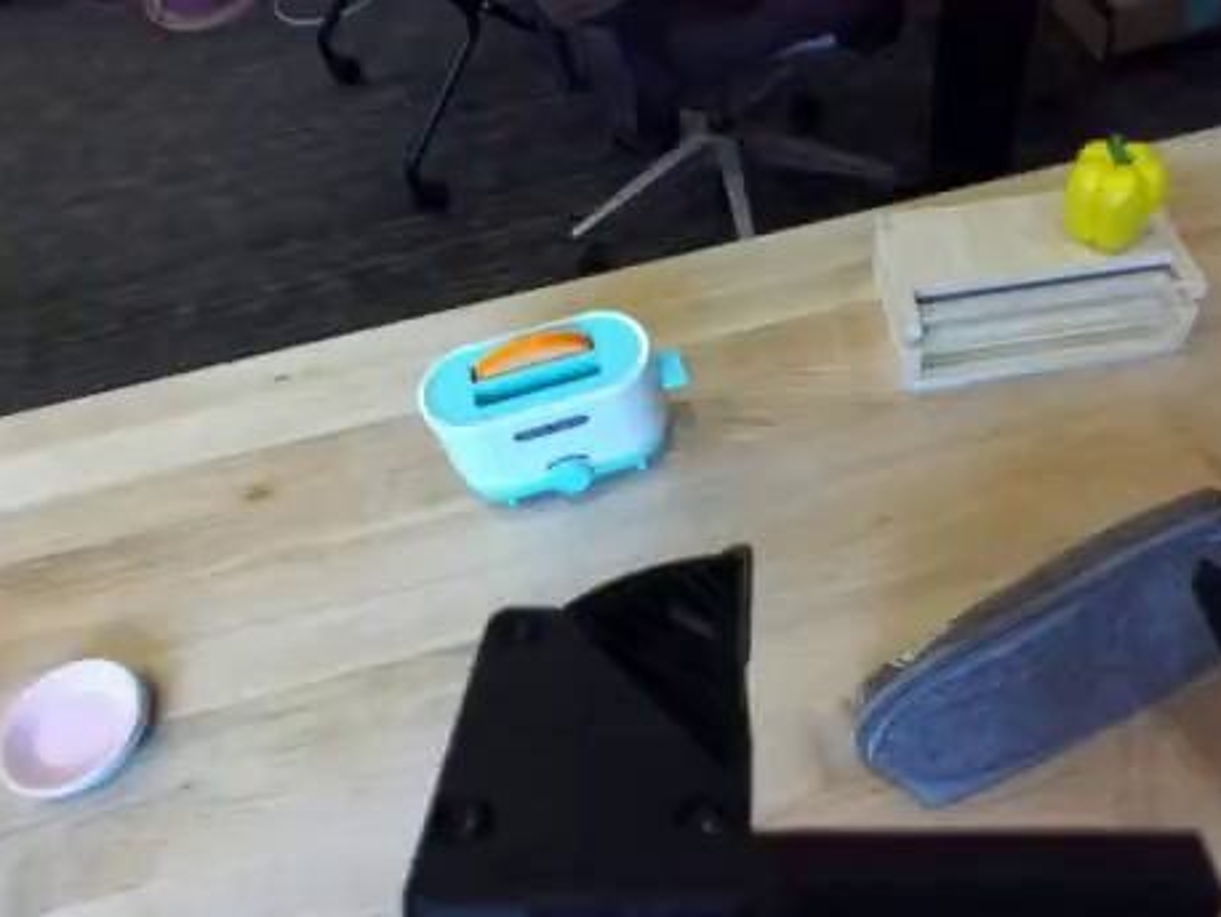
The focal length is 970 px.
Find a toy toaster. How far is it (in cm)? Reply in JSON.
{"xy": [542, 398], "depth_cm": 54.8}
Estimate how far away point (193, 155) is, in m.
2.133
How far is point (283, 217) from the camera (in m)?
2.002
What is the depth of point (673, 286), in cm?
70.8
